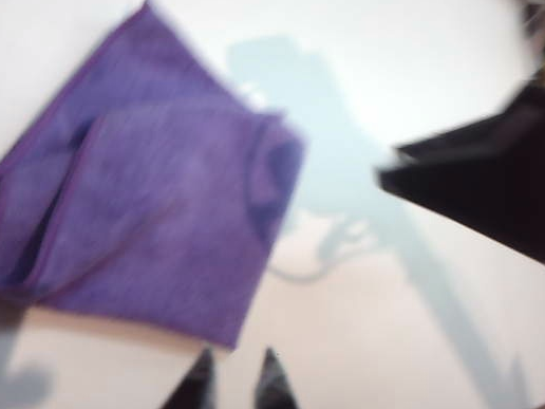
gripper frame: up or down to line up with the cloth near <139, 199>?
down

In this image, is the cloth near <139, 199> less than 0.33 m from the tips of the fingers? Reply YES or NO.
YES

